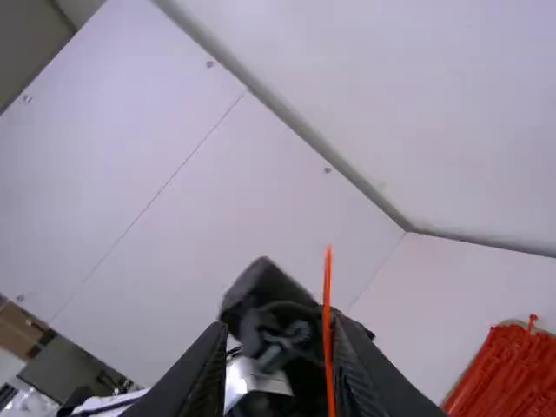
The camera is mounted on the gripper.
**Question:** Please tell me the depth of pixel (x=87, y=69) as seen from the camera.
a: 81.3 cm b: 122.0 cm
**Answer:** a: 81.3 cm

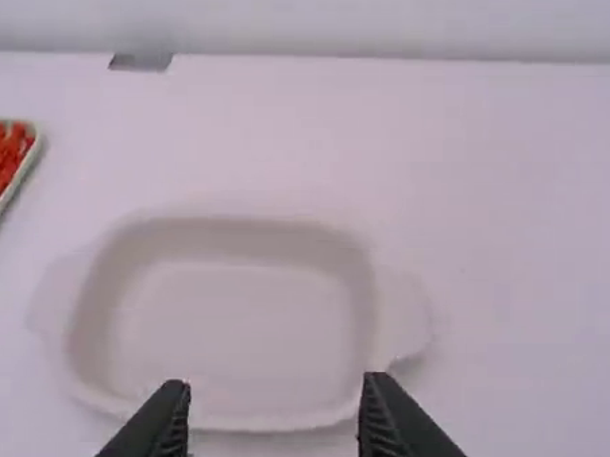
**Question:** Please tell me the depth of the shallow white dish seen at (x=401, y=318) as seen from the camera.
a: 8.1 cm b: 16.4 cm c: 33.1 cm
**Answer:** c: 33.1 cm

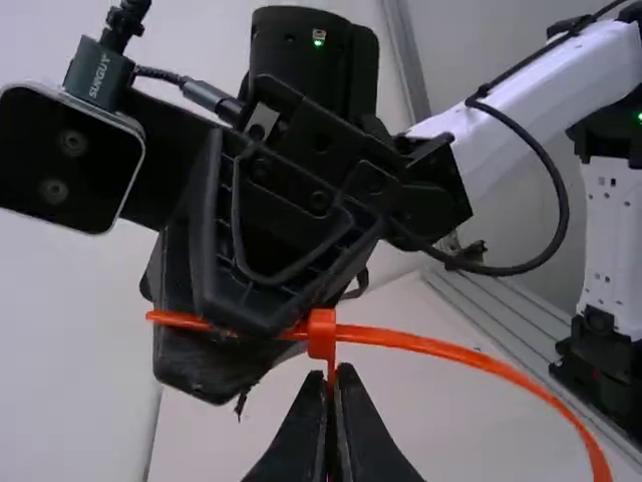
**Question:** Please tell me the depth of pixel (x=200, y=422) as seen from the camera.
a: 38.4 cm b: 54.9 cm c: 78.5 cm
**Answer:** c: 78.5 cm

